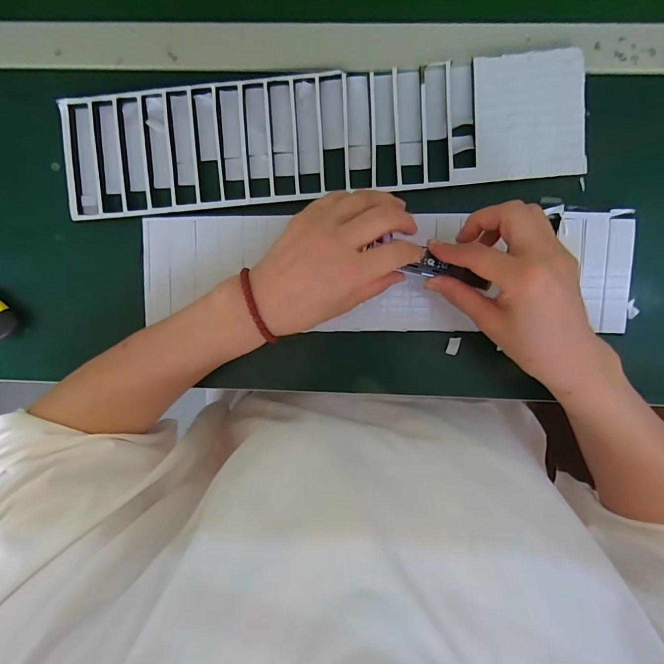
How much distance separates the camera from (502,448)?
29.6 centimetres

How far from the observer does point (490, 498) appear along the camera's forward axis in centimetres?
25.4

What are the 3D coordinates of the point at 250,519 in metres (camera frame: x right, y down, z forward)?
(-0.048, 0.110, 0.231)

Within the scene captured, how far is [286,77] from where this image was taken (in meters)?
0.355

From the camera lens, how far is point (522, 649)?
0.609ft

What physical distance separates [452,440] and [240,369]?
40.5cm

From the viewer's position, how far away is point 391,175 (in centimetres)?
35.9

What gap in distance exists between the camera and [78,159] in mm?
370

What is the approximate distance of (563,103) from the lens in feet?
1.135

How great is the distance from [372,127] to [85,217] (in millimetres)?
281

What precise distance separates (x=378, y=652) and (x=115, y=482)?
0.206 meters

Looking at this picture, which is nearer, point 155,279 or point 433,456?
point 433,456

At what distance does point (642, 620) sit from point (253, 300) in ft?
0.982

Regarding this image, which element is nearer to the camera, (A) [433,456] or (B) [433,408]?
(A) [433,456]

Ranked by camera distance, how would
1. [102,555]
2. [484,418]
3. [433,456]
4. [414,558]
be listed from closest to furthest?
[414,558]
[102,555]
[433,456]
[484,418]

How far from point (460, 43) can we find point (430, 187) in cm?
13.0

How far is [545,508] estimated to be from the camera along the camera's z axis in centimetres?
25.5

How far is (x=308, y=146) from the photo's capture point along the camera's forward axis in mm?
370

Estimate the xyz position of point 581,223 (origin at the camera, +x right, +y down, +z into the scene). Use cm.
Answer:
(22.4, -9.8, 35.3)

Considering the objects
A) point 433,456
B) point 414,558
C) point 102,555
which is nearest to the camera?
point 414,558

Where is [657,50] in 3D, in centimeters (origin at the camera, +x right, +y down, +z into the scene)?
(29.0, -25.0, 34.9)

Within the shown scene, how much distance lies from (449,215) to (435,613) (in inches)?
11.73

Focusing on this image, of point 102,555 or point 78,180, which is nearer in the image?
point 102,555
